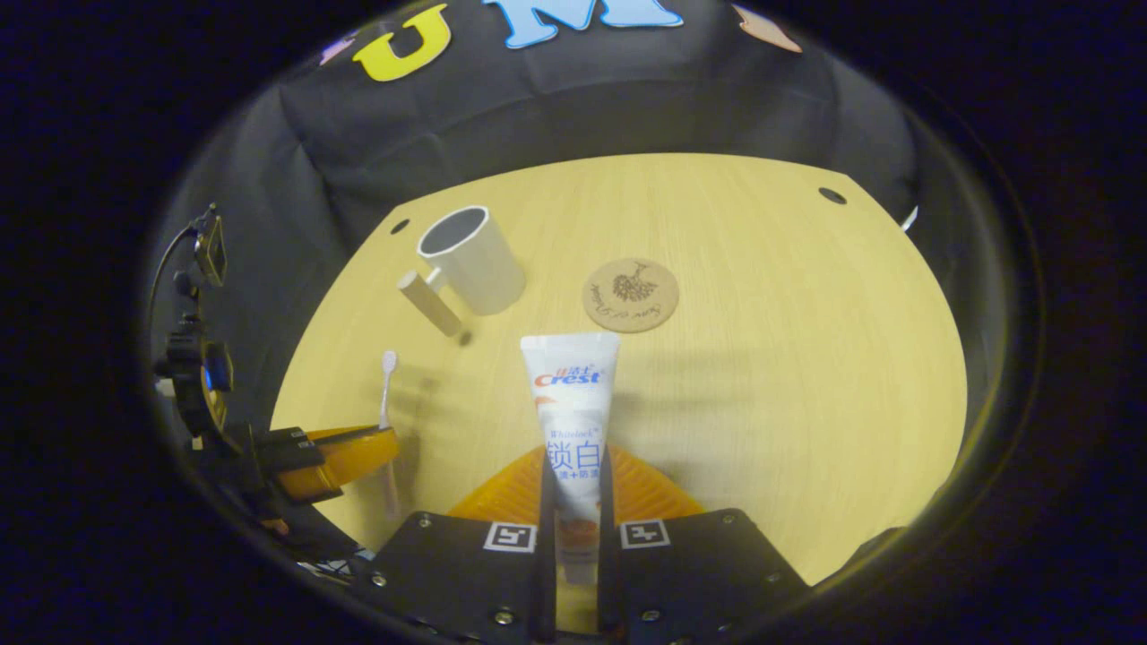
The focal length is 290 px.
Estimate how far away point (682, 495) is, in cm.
8.7
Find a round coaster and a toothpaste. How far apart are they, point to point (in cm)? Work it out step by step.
Round coaster: pixel (631, 288), depth ≈ 25.6 cm
Toothpaste: pixel (571, 359), depth ≈ 11.9 cm
Difference in the image plane ≈ 7.8 cm
Depth difference = 25.6 - 11.9 = 13.7 cm
Distance = √(difference in the image plane² + depth difference²) = √(7.8² + 13.7²) = 15.8 cm
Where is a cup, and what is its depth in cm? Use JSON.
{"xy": [463, 247], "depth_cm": 19.6}
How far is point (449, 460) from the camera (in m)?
0.195
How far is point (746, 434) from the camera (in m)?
0.159
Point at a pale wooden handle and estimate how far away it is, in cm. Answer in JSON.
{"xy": [416, 289], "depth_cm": 18.1}
